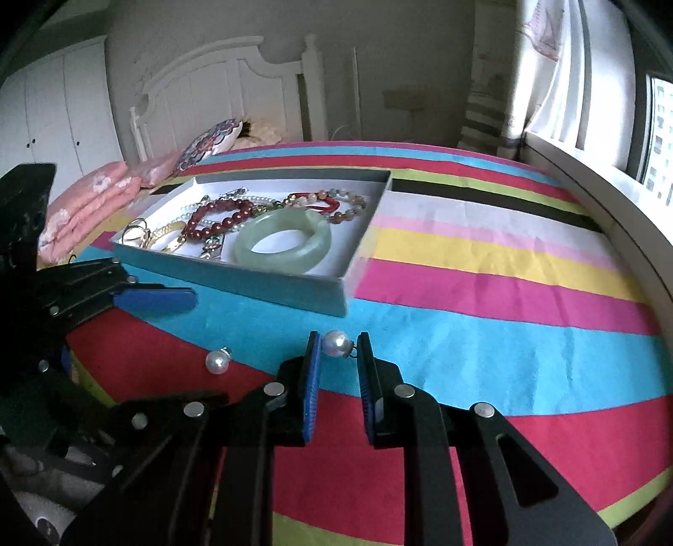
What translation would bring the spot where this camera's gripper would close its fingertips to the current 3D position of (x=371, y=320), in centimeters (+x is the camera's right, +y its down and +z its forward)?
(1.8, -1.0, 2.5)

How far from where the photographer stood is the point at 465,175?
1.090ft

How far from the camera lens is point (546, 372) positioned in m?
0.110

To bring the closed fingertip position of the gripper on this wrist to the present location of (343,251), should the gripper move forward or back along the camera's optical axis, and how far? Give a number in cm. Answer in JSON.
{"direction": "forward", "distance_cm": 7.3}

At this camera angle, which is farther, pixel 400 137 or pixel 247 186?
pixel 400 137

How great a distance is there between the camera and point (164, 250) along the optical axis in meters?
0.222

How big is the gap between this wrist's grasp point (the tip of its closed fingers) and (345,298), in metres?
0.029

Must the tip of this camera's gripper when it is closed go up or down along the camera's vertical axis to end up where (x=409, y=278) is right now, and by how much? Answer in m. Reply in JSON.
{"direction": "up", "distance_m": 0.036}

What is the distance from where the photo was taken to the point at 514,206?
10.08 inches

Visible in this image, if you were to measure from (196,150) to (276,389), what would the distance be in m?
1.114

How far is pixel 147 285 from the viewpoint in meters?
0.141

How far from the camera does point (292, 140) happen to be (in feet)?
3.733

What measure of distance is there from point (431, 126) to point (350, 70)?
1.399 feet

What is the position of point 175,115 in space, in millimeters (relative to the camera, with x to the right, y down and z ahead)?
(-1023, -1013, 1147)

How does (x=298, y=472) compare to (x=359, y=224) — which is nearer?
(x=298, y=472)

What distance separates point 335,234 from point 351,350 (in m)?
0.117

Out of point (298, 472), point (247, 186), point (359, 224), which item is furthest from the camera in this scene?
point (247, 186)

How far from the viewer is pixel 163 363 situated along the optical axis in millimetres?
136

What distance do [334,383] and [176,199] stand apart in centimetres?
33.6

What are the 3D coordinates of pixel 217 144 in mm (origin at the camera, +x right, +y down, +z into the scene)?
(-471, -513, 829)

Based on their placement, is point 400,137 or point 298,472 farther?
point 400,137

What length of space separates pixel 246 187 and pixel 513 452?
358 mm

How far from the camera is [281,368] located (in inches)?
3.76

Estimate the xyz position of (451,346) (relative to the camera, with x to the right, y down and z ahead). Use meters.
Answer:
(0.064, 0.039, 0.135)

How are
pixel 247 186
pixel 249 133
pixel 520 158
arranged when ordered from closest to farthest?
pixel 247 186, pixel 520 158, pixel 249 133

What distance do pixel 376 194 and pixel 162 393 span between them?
258mm

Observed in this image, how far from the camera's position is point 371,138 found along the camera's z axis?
1.045m
